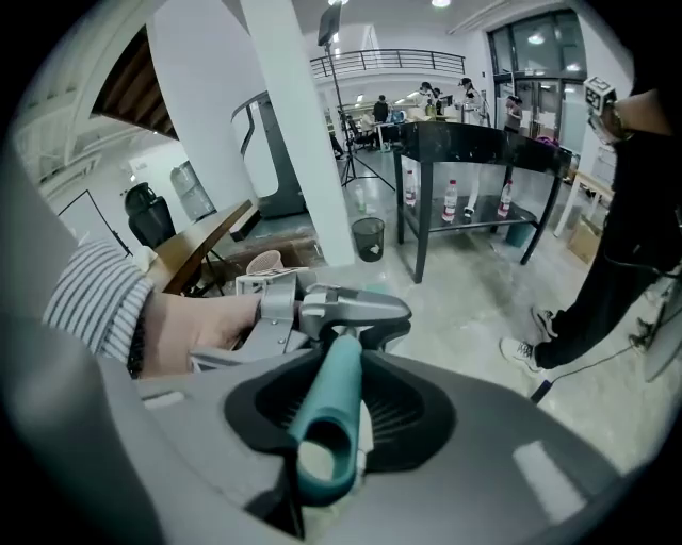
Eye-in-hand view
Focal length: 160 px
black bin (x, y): (368,237)
